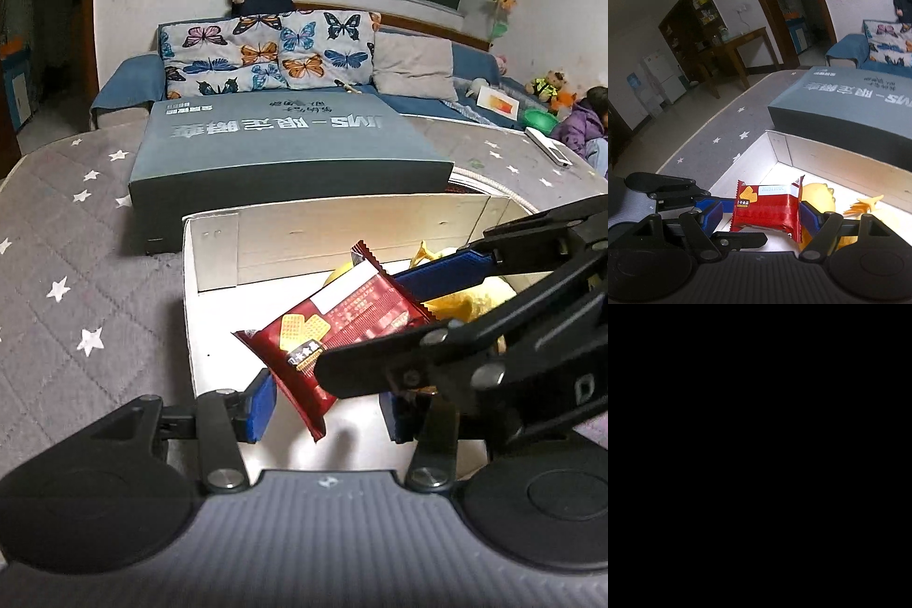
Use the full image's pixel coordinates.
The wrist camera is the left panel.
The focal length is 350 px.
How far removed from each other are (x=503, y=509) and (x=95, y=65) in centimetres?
218.3

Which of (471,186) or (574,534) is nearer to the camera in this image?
(574,534)

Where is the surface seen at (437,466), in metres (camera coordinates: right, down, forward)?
(0.027, 0.034, 0.063)

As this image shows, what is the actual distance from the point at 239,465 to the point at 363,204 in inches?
7.83

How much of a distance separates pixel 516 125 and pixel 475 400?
2.26 metres

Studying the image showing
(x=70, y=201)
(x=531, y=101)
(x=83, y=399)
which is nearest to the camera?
(x=83, y=399)

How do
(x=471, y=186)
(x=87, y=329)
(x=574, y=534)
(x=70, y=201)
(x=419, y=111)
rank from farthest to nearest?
(x=419, y=111) > (x=471, y=186) > (x=70, y=201) > (x=87, y=329) > (x=574, y=534)

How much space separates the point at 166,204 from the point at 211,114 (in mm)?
137

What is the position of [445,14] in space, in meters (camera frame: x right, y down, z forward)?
(1.129, -2.420, 1.965)

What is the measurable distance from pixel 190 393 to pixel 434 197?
0.720ft

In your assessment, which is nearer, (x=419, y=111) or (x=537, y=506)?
(x=537, y=506)

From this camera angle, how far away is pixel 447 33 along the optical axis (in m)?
1.84

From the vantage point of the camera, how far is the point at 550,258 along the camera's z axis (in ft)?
0.40

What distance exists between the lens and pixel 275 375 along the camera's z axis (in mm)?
146

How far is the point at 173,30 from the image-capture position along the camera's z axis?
121.6 cm

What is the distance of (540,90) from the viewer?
5.293 feet

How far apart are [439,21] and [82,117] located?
9.613ft

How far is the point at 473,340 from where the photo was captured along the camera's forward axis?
7.1cm

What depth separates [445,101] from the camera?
167.1 cm

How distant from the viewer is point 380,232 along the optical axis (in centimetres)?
25.3

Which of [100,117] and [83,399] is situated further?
[100,117]

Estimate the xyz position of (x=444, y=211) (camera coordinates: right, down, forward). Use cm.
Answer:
(11.1, -7.4, 25.6)

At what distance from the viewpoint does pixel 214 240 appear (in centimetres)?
21.3
